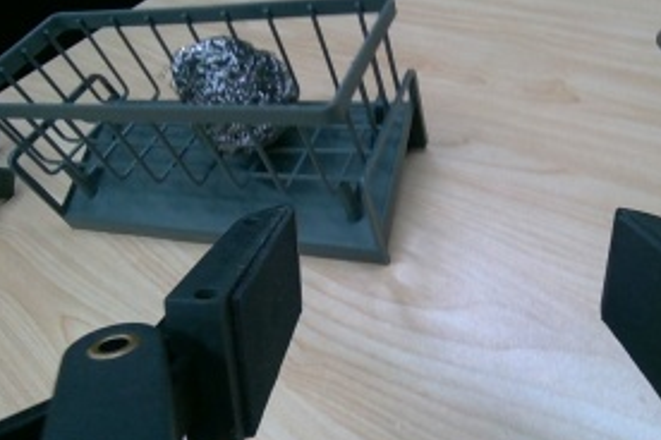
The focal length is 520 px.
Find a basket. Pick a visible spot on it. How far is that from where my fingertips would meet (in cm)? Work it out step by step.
Where the fingertips would meet: pixel (452, 254), depth: about 11.2 cm
Basket: pixel (106, 163), depth: about 32.7 cm
Ahead = object depth - fingertip depth = 32.7 - 11.2 = 21.5 cm
Right of the fingertips: about -20.1 cm
Down from the fingertips: about -4.5 cm
Total distance = sqrt(ahead^2 + right^2 + down^2) = sqrt(21.5^2 + (-20.1)^2 + (-4.5)^2) = 29.8 cm
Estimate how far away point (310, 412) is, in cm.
23.7
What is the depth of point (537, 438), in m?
0.212
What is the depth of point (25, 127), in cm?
45.2
